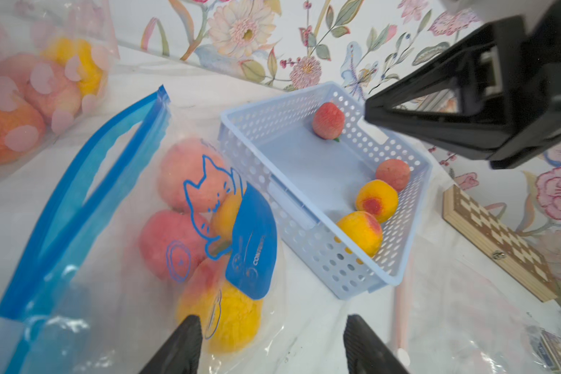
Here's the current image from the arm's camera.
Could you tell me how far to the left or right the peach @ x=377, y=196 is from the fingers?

It comes to 15.6cm right.

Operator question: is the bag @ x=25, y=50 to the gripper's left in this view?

yes

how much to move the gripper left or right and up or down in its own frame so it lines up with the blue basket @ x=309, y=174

Move the gripper 6.0cm right and 7.2cm down.

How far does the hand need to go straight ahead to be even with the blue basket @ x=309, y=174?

I'd say 31.7cm.

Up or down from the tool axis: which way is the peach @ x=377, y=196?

It's down.

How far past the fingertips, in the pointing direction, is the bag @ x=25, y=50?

Close to 17.9cm.

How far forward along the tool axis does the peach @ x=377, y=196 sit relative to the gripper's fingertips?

About 26.3cm.

